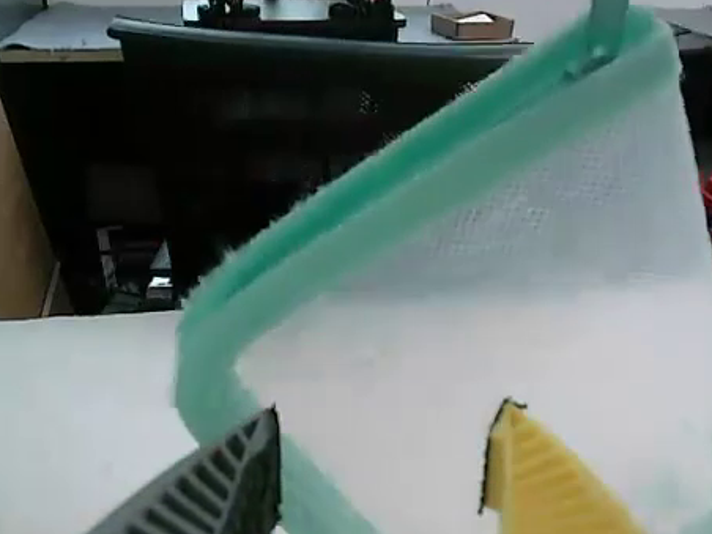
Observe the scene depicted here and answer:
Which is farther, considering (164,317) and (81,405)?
(164,317)

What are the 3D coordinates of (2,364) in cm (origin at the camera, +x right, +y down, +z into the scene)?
(-23.2, 6.4, 45.7)

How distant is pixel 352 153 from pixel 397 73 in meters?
0.089

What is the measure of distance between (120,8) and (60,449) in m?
1.563

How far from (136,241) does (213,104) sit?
3.596ft

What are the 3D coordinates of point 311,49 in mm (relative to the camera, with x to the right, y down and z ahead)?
(-32, -155, 512)

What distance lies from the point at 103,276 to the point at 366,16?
33.13 inches

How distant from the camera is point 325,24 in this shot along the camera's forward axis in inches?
47.39

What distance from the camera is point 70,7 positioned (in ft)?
5.651

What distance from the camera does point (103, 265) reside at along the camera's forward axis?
159.3 centimetres

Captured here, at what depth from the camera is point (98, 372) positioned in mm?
456

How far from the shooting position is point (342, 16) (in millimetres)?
1206

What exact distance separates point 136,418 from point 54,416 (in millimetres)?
49

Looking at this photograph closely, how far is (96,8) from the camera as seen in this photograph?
171.5cm

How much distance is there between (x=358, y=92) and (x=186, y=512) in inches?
18.70

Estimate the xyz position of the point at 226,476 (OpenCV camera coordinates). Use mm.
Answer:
(-19, 31, 104)

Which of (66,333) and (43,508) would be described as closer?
(43,508)

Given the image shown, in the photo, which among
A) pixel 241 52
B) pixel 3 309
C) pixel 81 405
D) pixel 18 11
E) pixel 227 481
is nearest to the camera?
pixel 227 481

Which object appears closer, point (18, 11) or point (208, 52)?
point (208, 52)

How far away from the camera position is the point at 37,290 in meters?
1.254

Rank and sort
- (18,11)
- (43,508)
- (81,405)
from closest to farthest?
(43,508)
(81,405)
(18,11)

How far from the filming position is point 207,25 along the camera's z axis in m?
1.128

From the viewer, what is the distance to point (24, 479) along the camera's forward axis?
0.371 meters
